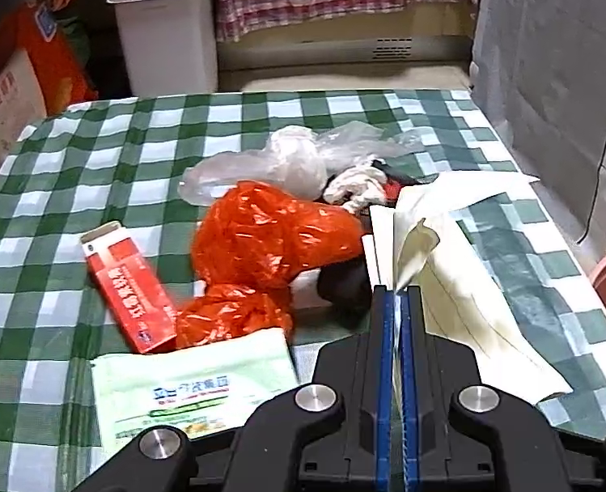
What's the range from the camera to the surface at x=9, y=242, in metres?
0.36 m
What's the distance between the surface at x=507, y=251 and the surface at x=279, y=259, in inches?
7 in
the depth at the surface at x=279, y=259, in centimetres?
26 cm
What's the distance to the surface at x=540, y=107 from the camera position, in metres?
0.81 m
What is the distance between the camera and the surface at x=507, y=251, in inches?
13 in
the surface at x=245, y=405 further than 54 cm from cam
no
